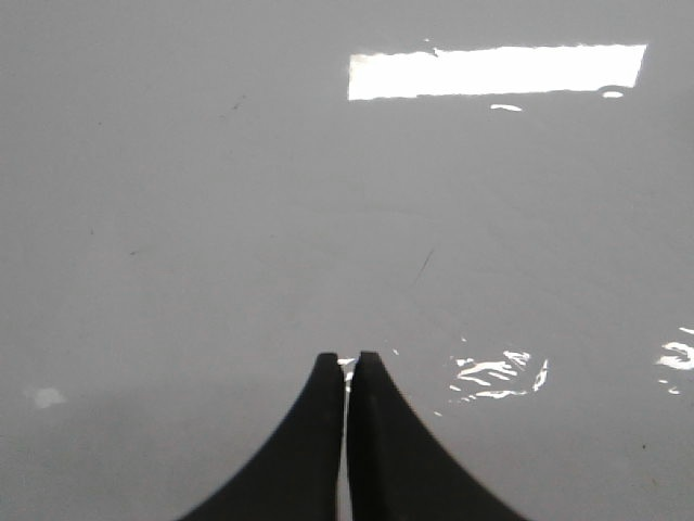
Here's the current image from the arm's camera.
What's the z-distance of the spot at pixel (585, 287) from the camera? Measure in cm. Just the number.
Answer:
20.9
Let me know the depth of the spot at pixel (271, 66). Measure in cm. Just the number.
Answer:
22.5
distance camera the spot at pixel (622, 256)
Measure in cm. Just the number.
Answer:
21.4
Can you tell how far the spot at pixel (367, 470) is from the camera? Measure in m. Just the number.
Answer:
0.078
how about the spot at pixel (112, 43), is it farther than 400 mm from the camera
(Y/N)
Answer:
N
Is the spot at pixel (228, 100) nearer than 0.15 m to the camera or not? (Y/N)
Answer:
N
